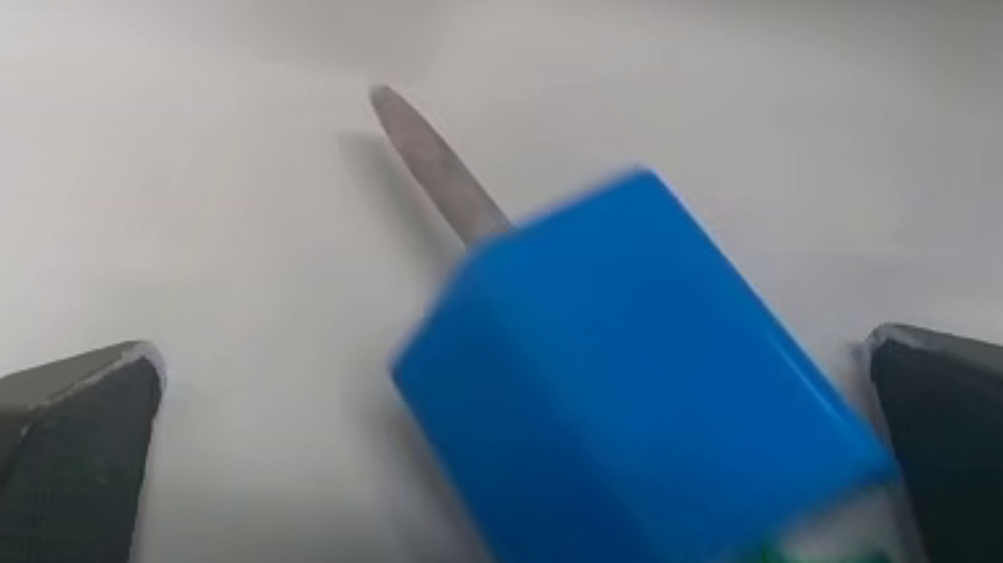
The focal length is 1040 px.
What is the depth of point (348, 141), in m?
0.118
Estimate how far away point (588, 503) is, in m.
0.078
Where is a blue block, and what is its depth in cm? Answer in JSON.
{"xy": [625, 418], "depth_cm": 7.9}
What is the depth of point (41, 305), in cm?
10.9
